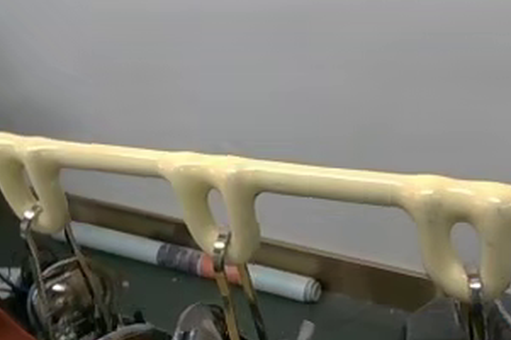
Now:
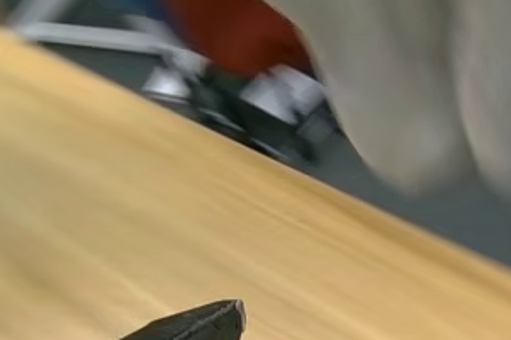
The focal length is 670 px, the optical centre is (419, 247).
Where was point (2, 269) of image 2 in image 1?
out of view
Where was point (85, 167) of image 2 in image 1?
out of view
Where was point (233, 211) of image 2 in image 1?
out of view
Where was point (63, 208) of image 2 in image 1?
out of view
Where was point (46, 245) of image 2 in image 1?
out of view
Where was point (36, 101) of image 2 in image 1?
out of view
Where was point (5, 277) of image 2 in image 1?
out of view
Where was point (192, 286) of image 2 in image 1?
out of view
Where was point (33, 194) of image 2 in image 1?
out of view
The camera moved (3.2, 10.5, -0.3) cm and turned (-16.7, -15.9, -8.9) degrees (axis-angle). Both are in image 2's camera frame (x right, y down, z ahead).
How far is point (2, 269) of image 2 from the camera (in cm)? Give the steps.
Match in image 1: out of view, so can't triangulate
Depth by eye ≈ 32.3 cm
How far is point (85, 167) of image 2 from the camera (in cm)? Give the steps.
Match in image 1: out of view, so can't triangulate
Depth by eye ≈ 35.3 cm
